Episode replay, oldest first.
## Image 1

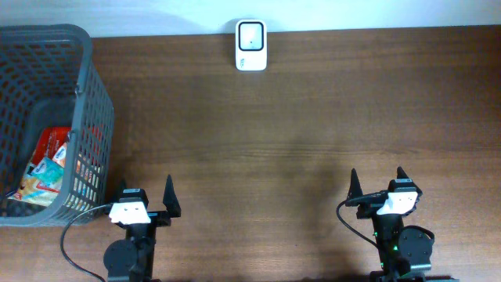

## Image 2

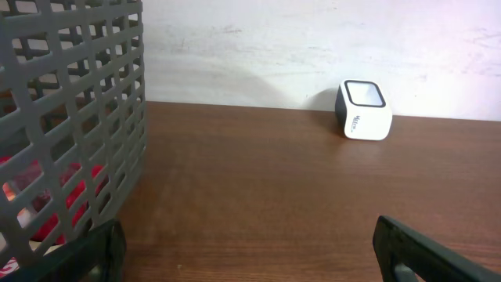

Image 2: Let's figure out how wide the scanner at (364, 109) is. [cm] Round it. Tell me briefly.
Width-wise, the scanner at (364, 109) comes in at 11 cm.
